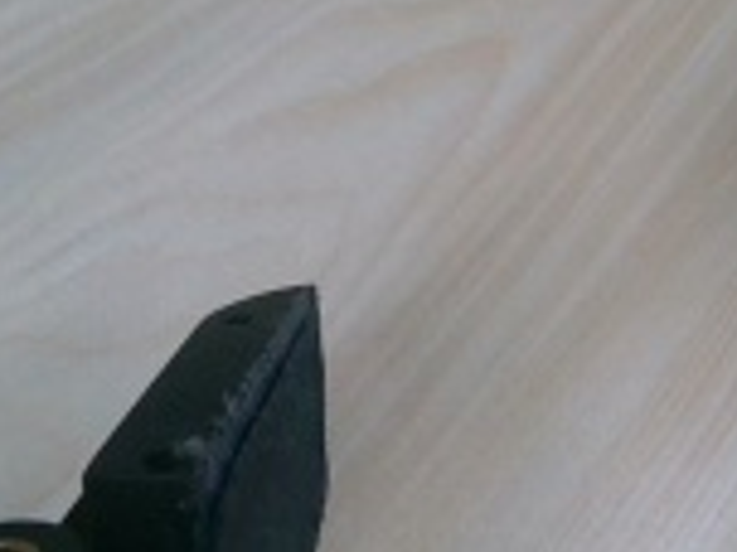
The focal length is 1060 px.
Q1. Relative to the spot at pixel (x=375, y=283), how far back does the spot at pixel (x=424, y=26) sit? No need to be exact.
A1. 3 cm.

